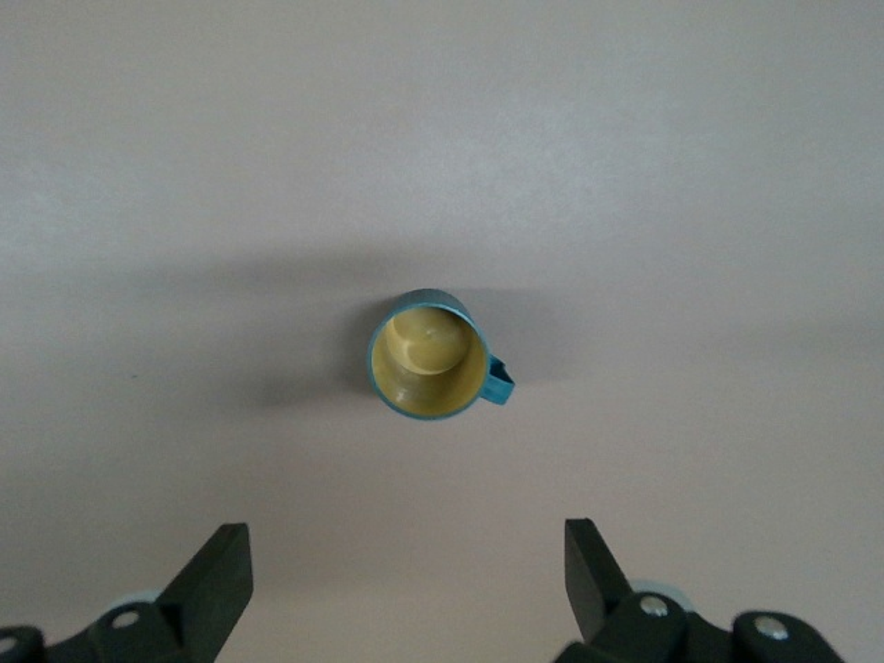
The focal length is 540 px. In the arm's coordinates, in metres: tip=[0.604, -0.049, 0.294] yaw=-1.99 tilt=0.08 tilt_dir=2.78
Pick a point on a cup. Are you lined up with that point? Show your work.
Cup: at (434, 366)
Spot straight below the gripper: (427, 335)
Gap right in the image ≈ 0.006 m
Gap up in the image ≈ -0.027 m
Image right, in the arm's axes = (cos(yaw), sin(yaw)) = (cos(-1.99), sin(-1.99)) = (-0.407, -0.913)
Image up, in the arm's axes = (-sin(yaw), cos(yaw)) = (0.913, -0.407)
Move = gap right × image right + gap up × image up = 0.006 × (-0.407, -0.913) + (-0.027) × (0.913, -0.407) = (-0.027, 0.006) m
New position = tip + move = (0.604, -0.049) + (-0.027, 0.006) = (0.577, -0.043) m
Length of the move = √((-0.027)² + 0.006²) = 0.028 m
Lined up (within 0.02 m)? 0.028 ≥ 0.02, so no
